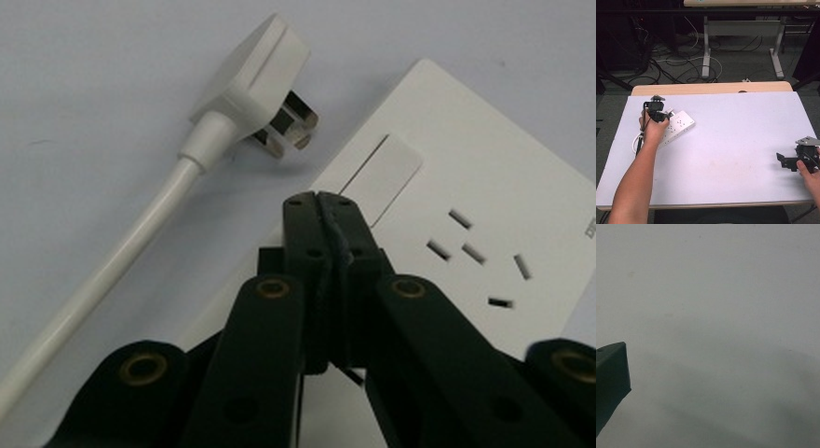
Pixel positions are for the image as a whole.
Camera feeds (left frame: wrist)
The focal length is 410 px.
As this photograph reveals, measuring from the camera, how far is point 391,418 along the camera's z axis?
0.231 feet

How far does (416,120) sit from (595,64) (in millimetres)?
114

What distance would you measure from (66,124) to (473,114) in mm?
141

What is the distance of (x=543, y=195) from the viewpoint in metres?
0.13

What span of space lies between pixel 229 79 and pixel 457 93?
0.251 ft

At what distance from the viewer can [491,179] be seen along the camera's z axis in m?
0.13

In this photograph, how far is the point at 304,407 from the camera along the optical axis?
0.338 feet

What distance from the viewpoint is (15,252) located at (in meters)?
0.13

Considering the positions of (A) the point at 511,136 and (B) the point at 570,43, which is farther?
(B) the point at 570,43

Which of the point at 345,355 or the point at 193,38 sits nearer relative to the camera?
the point at 345,355

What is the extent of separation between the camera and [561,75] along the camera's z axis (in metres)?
0.18

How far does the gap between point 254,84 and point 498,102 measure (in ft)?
0.36

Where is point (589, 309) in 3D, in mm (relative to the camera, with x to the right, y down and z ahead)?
(108, 31, 151)

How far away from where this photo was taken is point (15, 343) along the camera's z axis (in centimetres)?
12.0

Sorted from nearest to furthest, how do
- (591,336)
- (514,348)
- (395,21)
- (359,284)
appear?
(359,284), (514,348), (591,336), (395,21)

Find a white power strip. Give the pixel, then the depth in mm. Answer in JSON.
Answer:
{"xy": [491, 215], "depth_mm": 126}

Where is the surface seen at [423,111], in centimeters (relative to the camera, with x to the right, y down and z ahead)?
(4.1, -3.7, 13.3)

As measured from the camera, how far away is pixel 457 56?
17.3cm
